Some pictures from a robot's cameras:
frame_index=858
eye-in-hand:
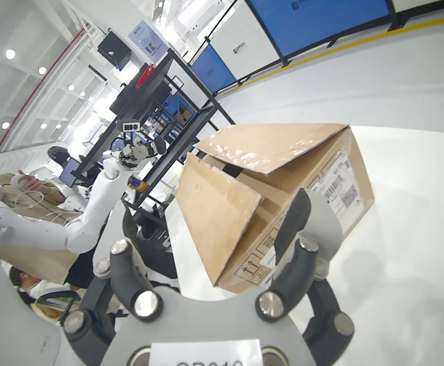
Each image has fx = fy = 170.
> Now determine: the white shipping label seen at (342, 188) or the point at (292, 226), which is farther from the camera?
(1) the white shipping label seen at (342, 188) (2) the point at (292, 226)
(1)
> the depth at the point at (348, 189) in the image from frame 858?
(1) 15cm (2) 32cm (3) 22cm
(3)
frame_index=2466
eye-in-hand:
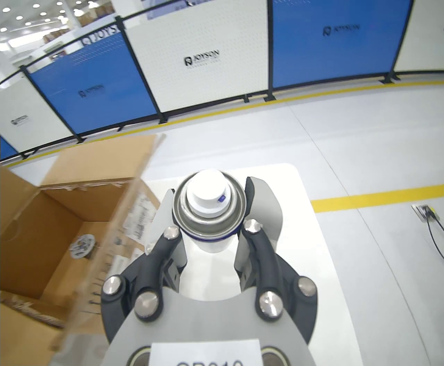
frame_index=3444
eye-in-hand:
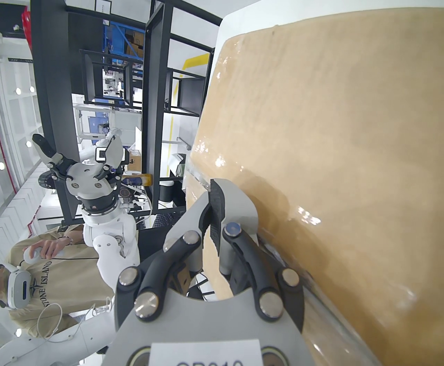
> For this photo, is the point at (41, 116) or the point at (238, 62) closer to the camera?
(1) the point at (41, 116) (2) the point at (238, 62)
(2)
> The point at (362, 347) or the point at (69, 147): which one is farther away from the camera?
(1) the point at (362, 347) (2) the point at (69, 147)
(2)
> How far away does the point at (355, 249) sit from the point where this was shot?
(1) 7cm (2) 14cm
(1)
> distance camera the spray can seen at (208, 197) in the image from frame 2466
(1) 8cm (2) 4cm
(1)
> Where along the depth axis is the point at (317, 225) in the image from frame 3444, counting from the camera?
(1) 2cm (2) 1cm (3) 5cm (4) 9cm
(4)
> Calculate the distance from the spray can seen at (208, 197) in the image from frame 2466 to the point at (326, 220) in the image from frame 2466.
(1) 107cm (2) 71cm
(1)
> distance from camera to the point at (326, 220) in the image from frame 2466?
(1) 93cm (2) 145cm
(1)
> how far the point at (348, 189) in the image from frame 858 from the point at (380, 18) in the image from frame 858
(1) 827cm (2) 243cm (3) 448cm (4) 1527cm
(2)
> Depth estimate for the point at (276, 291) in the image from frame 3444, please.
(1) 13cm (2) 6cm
(2)
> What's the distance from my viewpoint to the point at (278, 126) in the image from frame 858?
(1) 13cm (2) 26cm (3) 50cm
(2)
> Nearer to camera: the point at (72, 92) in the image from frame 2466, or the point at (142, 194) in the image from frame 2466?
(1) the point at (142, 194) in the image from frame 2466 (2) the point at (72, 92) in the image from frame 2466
(1)
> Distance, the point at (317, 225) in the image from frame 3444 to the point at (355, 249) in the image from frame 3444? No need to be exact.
2cm
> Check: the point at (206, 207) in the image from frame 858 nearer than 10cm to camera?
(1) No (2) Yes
(1)
